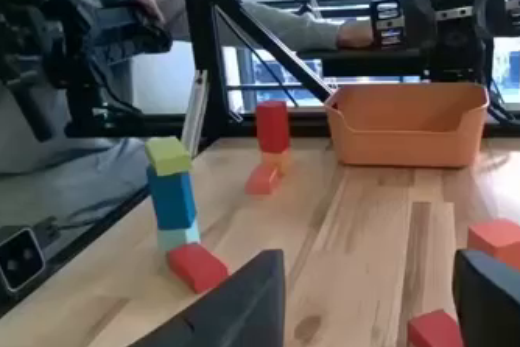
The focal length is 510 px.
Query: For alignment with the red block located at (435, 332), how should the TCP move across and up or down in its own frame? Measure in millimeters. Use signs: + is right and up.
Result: [59, -156]
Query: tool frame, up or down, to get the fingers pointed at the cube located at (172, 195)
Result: down
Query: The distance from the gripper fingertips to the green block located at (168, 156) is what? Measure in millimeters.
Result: 345
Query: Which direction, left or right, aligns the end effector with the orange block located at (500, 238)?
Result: right
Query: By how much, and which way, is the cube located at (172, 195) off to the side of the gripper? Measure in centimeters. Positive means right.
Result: -15.0
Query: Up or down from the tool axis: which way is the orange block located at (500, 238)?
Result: down
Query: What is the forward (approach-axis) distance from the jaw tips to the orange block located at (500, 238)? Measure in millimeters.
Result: 183
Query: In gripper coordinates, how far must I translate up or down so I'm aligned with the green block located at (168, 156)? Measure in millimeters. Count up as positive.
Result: -71
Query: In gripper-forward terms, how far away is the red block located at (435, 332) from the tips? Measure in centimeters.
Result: 18.6
